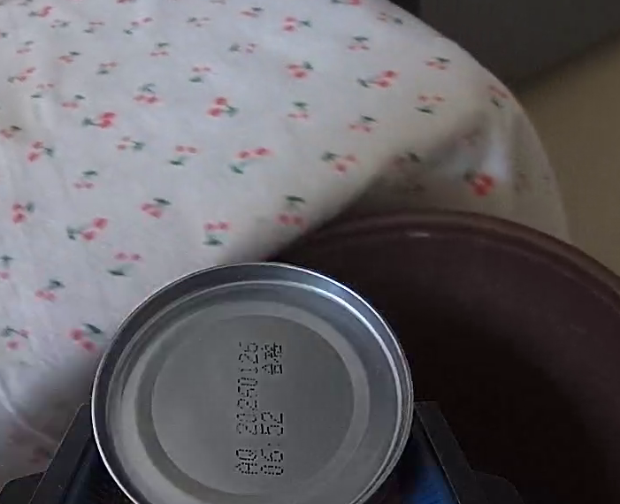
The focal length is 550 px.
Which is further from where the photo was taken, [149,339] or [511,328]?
[511,328]

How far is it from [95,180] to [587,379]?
260 millimetres

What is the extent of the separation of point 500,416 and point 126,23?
34.0 cm

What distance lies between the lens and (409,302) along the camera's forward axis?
1.056 ft

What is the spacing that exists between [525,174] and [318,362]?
25.4 cm

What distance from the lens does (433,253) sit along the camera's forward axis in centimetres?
29.6

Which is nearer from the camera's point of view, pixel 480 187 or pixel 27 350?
pixel 27 350

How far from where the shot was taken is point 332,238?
0.283 metres

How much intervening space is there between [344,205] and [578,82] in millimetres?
539

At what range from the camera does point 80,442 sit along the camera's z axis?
0.327 feet

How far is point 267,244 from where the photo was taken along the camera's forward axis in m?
0.263

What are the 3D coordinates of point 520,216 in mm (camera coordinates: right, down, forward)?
(112, -19, 327)

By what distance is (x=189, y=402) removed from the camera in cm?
10.0

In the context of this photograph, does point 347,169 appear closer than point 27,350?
No

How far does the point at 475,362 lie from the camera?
1.163 feet

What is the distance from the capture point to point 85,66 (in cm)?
35.0

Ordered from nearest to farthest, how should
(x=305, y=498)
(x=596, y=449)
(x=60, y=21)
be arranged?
(x=305, y=498) < (x=596, y=449) < (x=60, y=21)

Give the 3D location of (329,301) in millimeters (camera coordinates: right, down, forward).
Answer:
(3, 9, 111)

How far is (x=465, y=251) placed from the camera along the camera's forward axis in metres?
0.293

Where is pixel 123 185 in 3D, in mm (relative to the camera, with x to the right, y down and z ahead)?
(-86, -31, 287)

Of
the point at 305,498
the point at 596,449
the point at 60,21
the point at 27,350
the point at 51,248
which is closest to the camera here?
the point at 305,498

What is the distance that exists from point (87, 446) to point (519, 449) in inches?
13.78

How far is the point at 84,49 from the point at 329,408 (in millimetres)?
333
